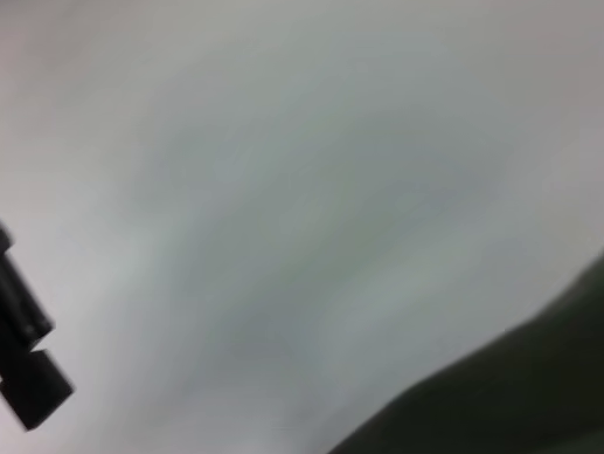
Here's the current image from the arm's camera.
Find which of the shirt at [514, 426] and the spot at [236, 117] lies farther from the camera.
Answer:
That's the spot at [236, 117].
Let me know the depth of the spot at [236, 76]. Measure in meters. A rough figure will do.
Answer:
Approximately 0.42 meters.
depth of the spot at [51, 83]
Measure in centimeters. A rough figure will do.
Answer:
Estimated at 50 centimeters.
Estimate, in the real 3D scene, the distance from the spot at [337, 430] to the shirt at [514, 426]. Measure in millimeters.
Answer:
Just about 70 millimeters.
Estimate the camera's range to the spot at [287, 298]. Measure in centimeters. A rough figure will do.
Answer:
Approximately 33 centimeters.
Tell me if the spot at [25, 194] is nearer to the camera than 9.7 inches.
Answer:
No
